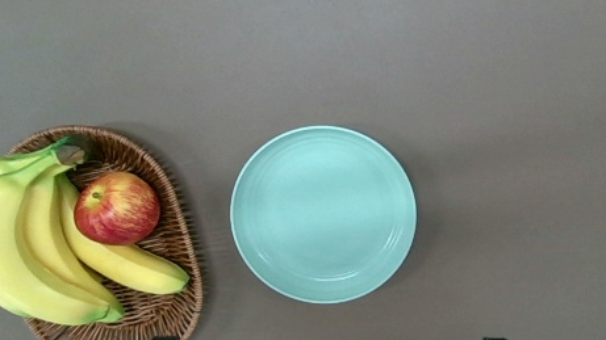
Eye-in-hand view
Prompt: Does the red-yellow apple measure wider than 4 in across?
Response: Nope

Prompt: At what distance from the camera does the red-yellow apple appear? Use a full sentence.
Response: The red-yellow apple lies at roughly 19.2 in from the camera.

